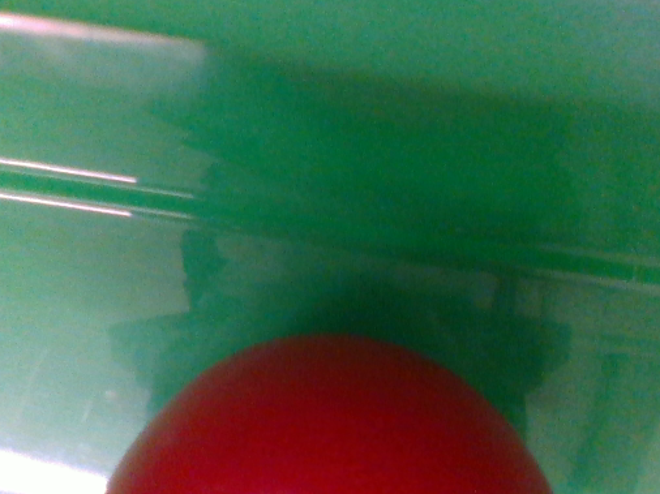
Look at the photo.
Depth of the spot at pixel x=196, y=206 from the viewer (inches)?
6.5 in or so.

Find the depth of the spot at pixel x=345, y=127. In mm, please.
Looks like 162 mm.

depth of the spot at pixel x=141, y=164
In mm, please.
About 163 mm.

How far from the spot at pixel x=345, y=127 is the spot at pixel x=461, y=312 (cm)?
Just about 4.5 cm.

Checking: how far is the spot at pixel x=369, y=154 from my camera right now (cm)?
Estimated at 16.2 cm.

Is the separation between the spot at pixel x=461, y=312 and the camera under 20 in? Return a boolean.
true

